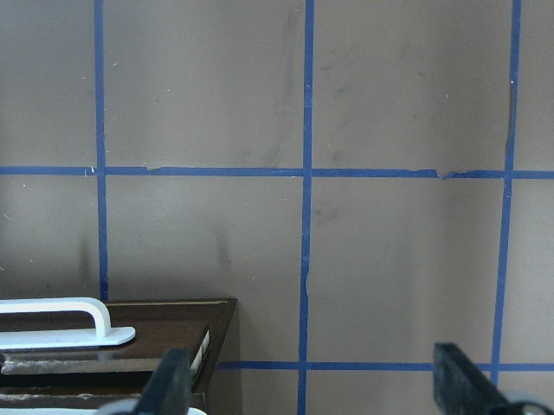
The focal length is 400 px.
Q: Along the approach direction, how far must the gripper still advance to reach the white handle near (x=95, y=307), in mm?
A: 196
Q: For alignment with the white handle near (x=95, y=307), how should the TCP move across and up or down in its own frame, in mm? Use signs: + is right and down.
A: [-179, 52]
